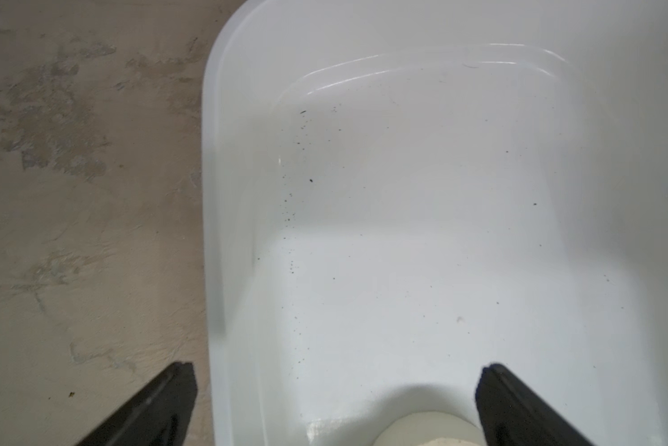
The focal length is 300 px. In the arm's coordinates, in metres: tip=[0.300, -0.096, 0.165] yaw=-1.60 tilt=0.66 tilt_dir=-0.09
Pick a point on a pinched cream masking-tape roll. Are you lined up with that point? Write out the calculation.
Pinched cream masking-tape roll: at (429, 444)
Going straight down, the gripper lands at: (332, 313)
Offset right in the image ~ 0.062 m
Offset up in the image ~ -0.073 m
Image right, in the arm's axes = (cos(yaw), sin(yaw)) = (cos(-1.60), sin(-1.60)) = (-0.029, -1.000)
Image up, in the arm's axes = (-sin(yaw), cos(yaw)) = (1.000, -0.029)
Move = offset right * image right + offset up * image up = 0.062 * (-0.029, -1.000) + (-0.073) * (1.000, -0.029) = (-0.075, -0.060) m
Goal = tip + move = (0.300, -0.096) + (-0.075, -0.060) = (0.225, -0.156) m
Length of the move = sqrt((-0.075)**2 + (-0.060)**2) = 0.096 m
Lined up (within 0.02 m)? 0.096 >= 0.02, so no
